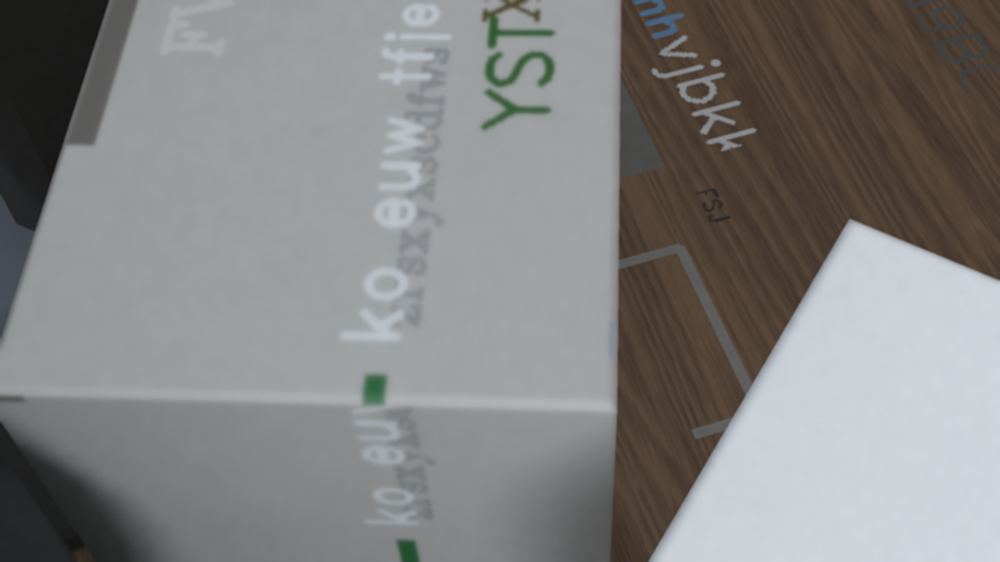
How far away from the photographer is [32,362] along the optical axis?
0.14 meters

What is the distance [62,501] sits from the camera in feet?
0.54

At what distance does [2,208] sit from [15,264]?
22 millimetres

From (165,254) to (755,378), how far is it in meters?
0.24

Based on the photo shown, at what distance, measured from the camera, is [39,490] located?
0.35 metres

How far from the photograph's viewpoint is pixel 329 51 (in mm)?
170

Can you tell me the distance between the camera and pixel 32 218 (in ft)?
1.27

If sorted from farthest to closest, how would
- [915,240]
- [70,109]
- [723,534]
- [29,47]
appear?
[915,240] → [70,109] → [29,47] → [723,534]

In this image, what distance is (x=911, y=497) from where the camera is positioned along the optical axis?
0.382 ft

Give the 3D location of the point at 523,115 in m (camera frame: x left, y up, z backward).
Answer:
(-0.003, 0.020, -0.162)

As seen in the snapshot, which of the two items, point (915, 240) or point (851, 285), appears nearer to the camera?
point (851, 285)

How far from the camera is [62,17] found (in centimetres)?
34.5

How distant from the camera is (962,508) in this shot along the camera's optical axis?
11.6cm

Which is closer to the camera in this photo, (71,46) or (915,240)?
(71,46)

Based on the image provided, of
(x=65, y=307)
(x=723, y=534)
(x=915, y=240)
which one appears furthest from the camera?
(x=915, y=240)

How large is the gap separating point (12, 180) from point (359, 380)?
26.4 centimetres

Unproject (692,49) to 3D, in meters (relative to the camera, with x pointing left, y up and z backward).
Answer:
(-0.061, 0.074, -0.439)

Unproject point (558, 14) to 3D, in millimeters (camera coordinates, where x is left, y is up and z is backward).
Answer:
(-7, 33, -172)

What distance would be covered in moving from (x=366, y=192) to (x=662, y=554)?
6.1 cm

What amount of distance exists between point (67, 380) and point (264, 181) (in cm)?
3.2

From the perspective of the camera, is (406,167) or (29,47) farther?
(29,47)

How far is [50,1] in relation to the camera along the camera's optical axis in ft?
1.11
